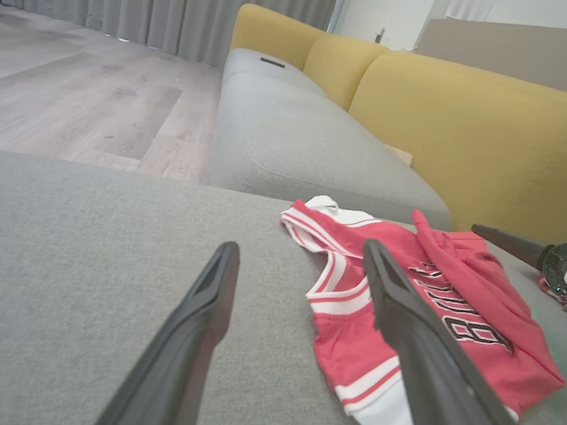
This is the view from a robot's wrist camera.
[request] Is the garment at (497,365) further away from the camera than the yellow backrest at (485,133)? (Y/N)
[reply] N
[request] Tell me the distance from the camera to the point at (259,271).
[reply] 275 millimeters
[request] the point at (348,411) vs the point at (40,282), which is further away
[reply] the point at (40,282)
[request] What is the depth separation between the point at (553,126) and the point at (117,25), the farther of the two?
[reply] 2470 millimeters
